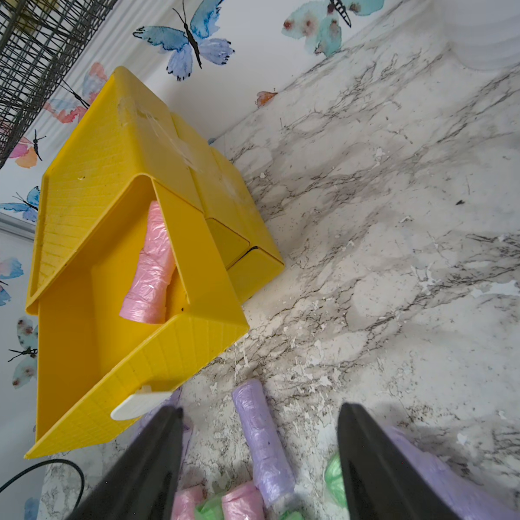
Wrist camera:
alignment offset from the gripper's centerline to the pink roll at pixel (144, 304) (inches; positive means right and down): [-4, 2]
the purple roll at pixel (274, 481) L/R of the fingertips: right
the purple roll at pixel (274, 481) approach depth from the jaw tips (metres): 0.10
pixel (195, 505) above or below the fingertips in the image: below
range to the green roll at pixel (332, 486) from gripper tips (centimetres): 22
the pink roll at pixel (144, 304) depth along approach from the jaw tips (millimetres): 139
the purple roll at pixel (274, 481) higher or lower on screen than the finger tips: lower
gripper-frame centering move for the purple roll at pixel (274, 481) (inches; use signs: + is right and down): [1, 9]
